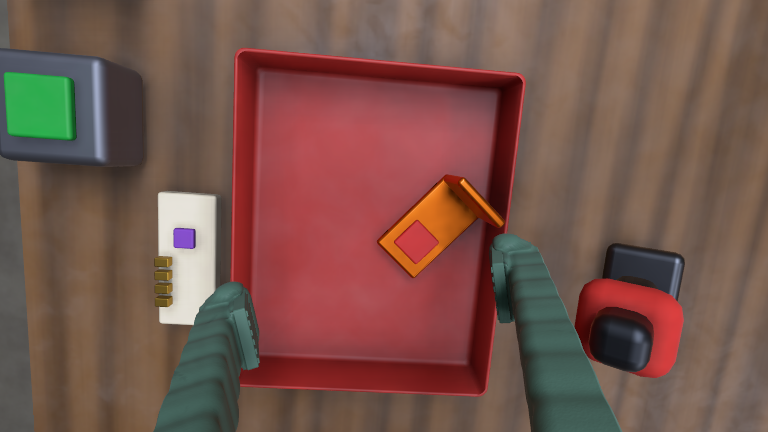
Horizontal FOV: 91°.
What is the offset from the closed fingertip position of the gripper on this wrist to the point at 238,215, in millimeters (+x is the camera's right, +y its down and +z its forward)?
(-110, -45, 72)

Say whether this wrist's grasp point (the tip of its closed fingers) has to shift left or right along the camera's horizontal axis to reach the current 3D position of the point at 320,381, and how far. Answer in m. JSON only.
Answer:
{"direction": "left", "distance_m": 0.049}

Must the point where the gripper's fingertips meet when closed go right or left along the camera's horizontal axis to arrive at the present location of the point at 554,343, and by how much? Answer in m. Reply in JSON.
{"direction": "right", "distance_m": 0.058}

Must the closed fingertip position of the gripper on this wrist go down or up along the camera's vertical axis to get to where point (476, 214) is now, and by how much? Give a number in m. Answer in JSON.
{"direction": "up", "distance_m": 0.046}

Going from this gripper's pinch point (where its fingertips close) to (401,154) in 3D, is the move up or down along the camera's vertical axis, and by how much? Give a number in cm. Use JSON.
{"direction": "up", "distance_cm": 10.0}

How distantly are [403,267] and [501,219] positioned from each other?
10.3 centimetres

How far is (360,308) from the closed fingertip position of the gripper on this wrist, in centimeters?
13.7

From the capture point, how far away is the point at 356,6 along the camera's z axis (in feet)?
1.055

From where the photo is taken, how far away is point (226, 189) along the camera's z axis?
1.113 ft

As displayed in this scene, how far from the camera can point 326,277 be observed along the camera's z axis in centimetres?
35.3

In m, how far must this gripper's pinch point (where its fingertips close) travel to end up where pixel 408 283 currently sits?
0.133

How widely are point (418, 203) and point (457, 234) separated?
4.6 centimetres

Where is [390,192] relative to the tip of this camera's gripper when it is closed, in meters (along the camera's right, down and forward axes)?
(0.012, -0.066, 0.114)

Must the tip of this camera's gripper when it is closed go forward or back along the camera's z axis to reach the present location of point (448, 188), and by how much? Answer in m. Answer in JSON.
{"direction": "forward", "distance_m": 0.107}

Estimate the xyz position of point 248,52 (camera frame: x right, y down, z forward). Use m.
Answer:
(-0.100, -0.120, 0.278)

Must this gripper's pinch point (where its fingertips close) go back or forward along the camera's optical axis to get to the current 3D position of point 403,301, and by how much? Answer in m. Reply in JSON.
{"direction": "forward", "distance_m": 0.130}

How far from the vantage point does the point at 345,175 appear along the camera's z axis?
339 millimetres

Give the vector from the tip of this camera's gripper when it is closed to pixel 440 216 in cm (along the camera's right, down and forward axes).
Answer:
(5.7, -4.4, 11.1)

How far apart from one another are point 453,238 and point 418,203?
1.80 inches

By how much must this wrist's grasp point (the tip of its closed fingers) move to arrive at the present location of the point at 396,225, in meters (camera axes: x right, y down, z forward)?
(0.018, -0.036, 0.110)
